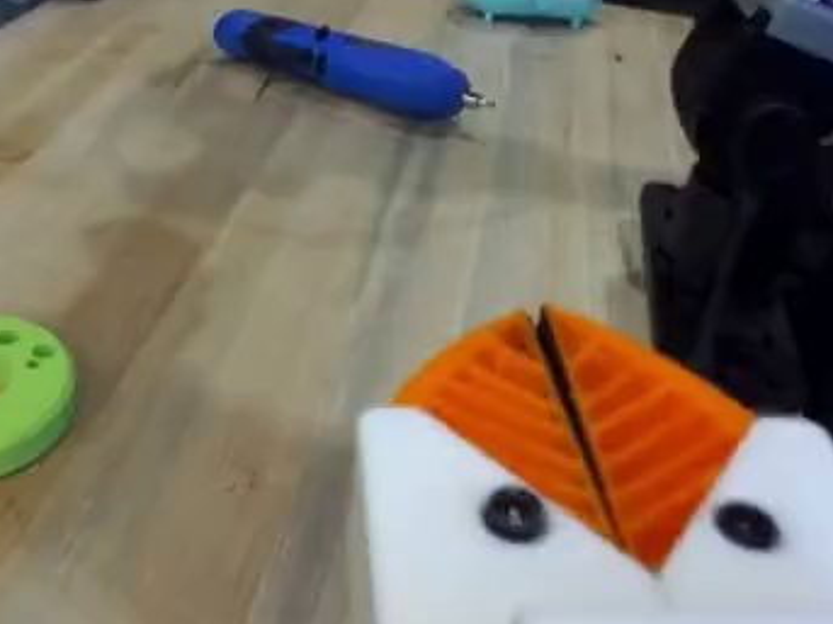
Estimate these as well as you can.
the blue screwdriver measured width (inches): 1.7
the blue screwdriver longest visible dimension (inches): 8.5
